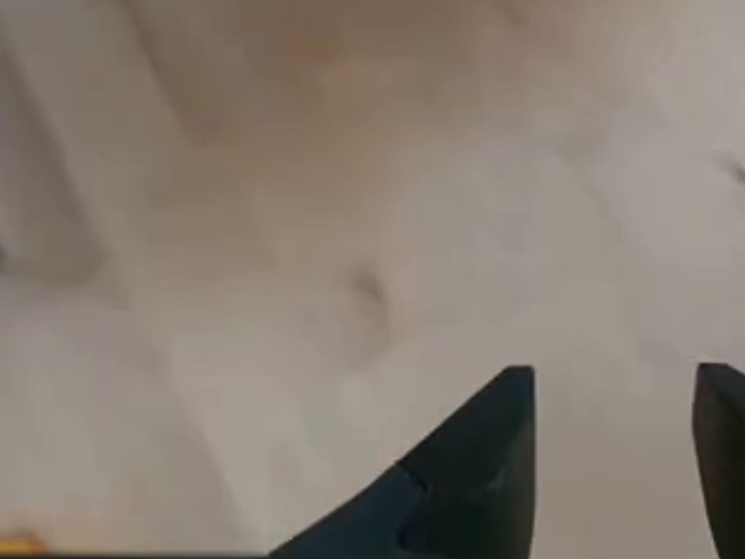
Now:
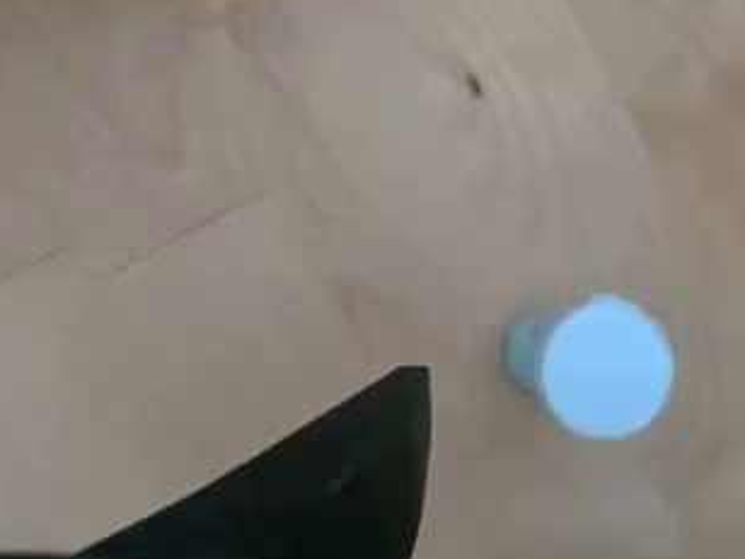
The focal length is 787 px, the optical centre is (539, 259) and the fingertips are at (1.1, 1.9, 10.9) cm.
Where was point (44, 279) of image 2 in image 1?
[437, 333]
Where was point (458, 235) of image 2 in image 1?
[739, 295]
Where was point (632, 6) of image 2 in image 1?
out of view
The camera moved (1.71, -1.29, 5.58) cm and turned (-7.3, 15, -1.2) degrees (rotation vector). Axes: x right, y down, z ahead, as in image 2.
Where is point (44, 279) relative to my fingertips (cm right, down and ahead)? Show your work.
In image 1: (437, 333)
Lens distortion: small
Corrected for the turn = (437, 333) rotated by (7.3, -15, 1.2) degrees = (215, 229)
Shift in x = 215 − 44 = 171 px
Pixels from centre = 215 − 539 = -324 px
Depth = (focal length × move right − pixels from centre × move ahead) / shift = (787 × 1.71 − (-324) × 5.58) / 171 = (1345.77 − (-1807.92)) / 171 = 3153.69 / 171 = 18.4 cm
Right of the camera ≈ -11.7 cm
Down from the camera ≈ 0.5 cm
From the fingertips = (right, down, depth) − fingertips = (-11.7, 0.5, 18.4) − (1.1, 1.9, 10.9) = (-12.8, -1.4, 7.5) cm
Between the fingers? no
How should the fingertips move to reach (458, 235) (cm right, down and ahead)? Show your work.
In image 1: (739, 295)
Lens distortion: small
Corrected for the turn = (739, 295) rotated by (7.3, -15, 1.2) degrees = (529, 196)
Shift in x = 529 − 458 = 71 px
Pixels from centre = 529 − 539 = -10 px
Depth = (focal length × move right − pixels from centre × move ahead) / shift = (787 × 1.71 − (-10) × 5.58) / 71 = (1345.77 − (-55.8)) / 71 = 1401.57 / 71 = 19.7 cm
Right of the camera = (x − centre x) × depth / focal length = (458 − 539) × 19.7 / 787 = -2.0 cm
Down from the camera = (y − centre y) × depth / focal length = (235 − 259) × 19.7 / 787 = -0.6 cm
From the fingertips = (right, down, depth) − fingertips = (-2.0, -0.6, 19.7) − (1.1, 1.9, 10.9) = (-3.1, -2.5, 8.8) cm
Between the fingers? no
